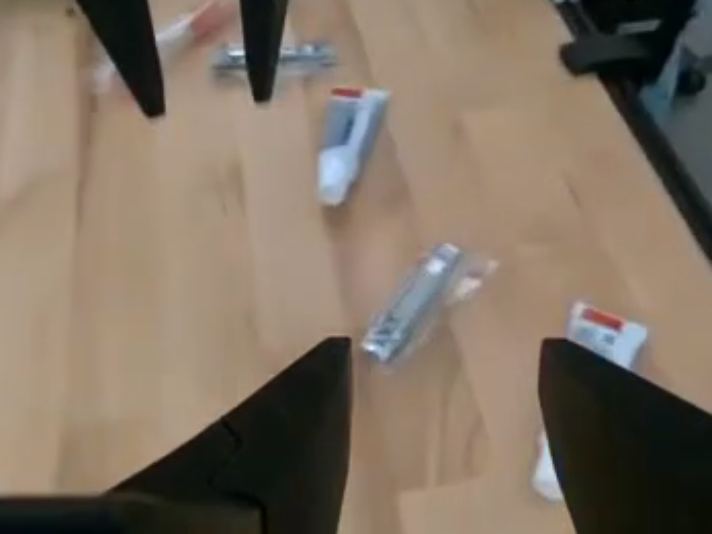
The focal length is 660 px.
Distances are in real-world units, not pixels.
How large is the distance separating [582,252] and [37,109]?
1.112ft

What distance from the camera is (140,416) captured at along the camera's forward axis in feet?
1.005

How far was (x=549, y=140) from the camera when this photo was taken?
15.92 inches

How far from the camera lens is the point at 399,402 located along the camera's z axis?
309mm

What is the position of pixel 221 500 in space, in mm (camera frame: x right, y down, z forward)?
(-12, 21, 60)

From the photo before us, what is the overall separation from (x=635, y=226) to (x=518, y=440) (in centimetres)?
14.9

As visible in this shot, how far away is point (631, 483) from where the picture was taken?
0.074m

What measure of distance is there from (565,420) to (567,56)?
402mm

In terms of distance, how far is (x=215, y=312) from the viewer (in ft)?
1.105

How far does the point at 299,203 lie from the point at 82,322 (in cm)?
12.8

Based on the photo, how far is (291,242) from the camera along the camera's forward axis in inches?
14.20

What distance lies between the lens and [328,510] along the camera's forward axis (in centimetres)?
8.9

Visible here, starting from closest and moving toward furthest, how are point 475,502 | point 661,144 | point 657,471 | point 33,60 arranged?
point 657,471 → point 475,502 → point 661,144 → point 33,60

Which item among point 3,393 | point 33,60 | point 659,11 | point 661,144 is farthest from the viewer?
point 659,11

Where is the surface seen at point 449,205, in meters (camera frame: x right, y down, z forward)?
(0.053, -0.035, 0.374)

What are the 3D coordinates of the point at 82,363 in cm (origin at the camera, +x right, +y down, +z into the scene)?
(-12.9, 4.6, 32.1)

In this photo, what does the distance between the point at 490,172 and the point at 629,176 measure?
8.4 centimetres

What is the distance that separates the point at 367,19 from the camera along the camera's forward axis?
1.547 ft

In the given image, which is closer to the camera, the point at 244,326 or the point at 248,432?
the point at 248,432

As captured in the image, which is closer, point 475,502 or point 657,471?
point 657,471

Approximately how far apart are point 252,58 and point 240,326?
144 millimetres

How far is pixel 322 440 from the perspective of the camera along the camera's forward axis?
0.271ft
